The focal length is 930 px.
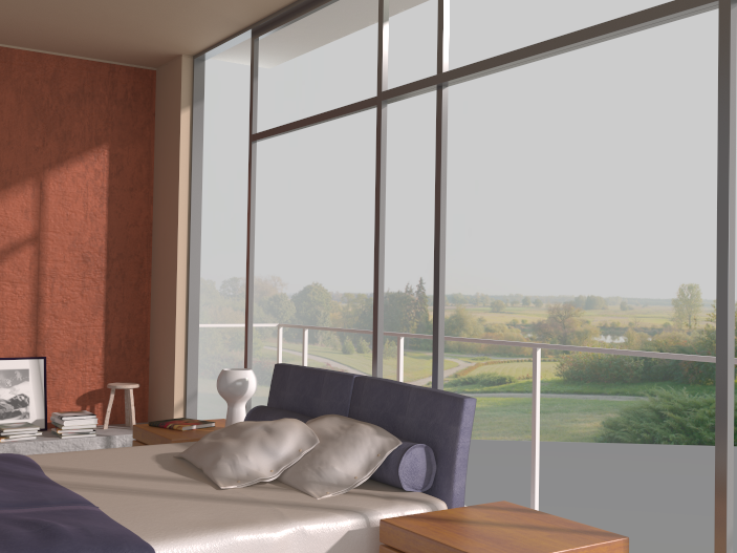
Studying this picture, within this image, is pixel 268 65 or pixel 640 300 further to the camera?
pixel 640 300

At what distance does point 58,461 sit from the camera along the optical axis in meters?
4.26

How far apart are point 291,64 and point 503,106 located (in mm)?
5655

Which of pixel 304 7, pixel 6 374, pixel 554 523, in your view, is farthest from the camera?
pixel 6 374

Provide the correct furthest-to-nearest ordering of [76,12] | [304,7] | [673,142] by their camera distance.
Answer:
1. [673,142]
2. [76,12]
3. [304,7]

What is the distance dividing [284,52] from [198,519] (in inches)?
184

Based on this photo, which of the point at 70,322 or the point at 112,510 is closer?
the point at 112,510

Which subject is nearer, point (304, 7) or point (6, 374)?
point (304, 7)

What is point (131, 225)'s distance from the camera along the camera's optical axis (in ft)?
25.0

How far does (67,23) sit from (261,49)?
1.37 m

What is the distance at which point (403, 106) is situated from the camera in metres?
24.1

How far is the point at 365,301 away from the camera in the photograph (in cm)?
2410

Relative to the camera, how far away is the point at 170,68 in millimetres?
7460

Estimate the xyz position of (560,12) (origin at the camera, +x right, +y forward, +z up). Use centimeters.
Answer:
(493, 2358, 679)

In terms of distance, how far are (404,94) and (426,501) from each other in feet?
7.29

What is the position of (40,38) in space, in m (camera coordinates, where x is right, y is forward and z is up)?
(-2.38, 6.91, 1.73)

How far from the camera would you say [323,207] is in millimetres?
24312

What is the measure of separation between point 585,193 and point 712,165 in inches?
128

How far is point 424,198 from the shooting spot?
78.6ft

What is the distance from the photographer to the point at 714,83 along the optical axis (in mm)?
23037

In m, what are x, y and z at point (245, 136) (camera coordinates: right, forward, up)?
(-3.21, 24.62, 3.66)

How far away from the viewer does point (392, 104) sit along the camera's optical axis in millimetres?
24113

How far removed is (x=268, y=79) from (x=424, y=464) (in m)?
21.9
